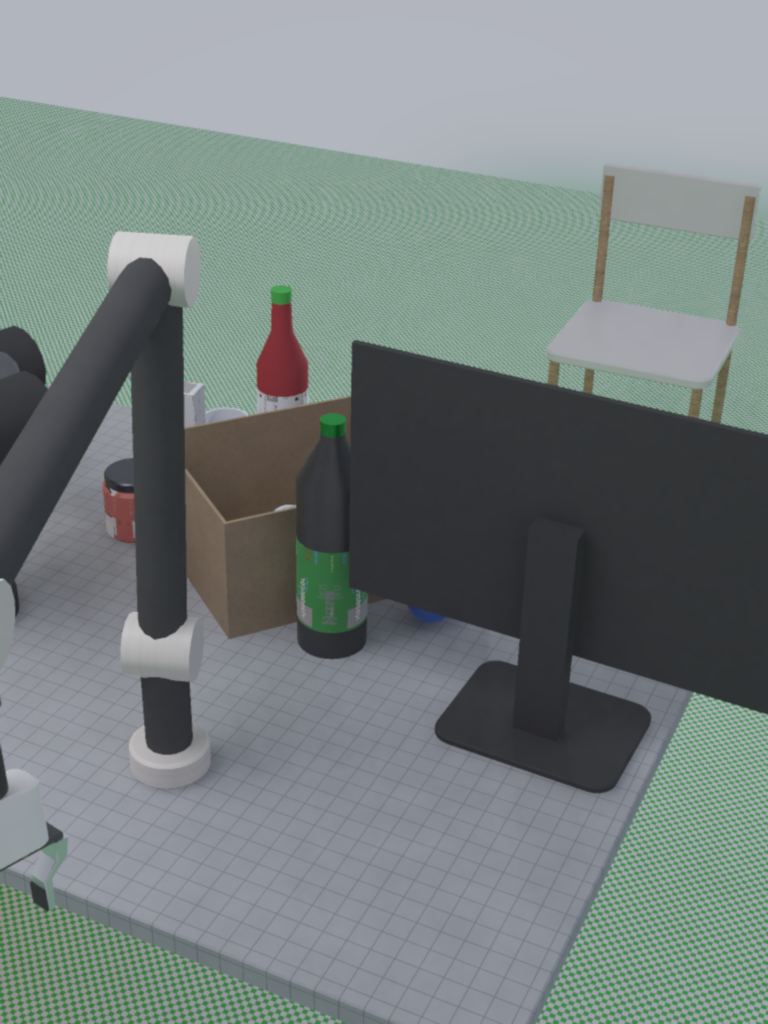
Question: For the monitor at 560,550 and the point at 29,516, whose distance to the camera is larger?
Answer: the monitor at 560,550

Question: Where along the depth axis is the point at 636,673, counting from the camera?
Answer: About 1.59 m.

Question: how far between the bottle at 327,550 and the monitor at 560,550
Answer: About 0.31 m.

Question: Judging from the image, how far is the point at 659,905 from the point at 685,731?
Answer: The distance is about 0.54 m.

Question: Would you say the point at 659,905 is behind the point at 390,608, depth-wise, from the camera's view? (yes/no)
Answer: Yes.

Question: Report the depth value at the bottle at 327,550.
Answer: Maybe 1.71 m.

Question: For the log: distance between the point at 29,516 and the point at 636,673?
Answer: Just about 0.76 m.

